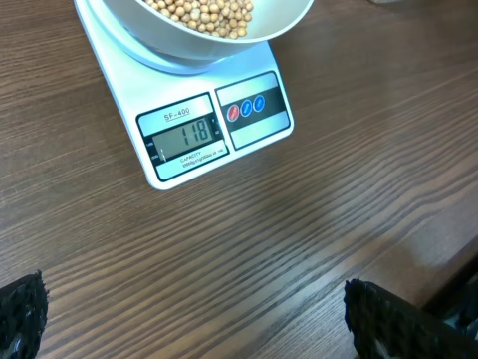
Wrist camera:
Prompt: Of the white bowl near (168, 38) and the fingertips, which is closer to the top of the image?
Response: The white bowl near (168, 38) is nearer the top of the image than the fingertips.

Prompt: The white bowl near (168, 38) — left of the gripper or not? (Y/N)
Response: Y

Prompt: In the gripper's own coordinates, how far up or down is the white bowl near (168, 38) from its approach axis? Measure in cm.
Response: Move 6.4 cm up.

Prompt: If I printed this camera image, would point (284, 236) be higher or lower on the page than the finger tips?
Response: In the camera image, point (284, 236) appears higher than the finger tips.

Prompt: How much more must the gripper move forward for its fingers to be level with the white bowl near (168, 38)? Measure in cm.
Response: 14.0 cm more.

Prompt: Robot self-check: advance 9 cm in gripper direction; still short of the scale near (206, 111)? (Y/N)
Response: Y

